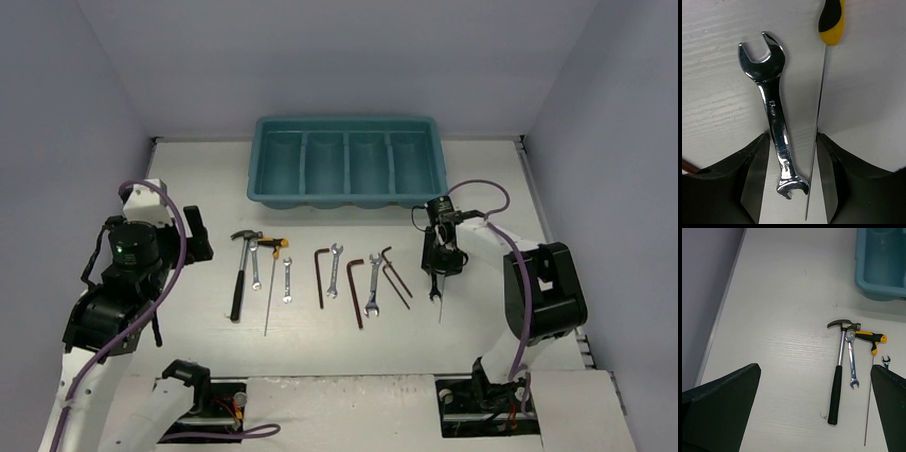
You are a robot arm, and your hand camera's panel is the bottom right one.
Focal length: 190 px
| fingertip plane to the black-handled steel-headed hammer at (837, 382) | 12.3 centimetres. |
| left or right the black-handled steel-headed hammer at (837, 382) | Right. |
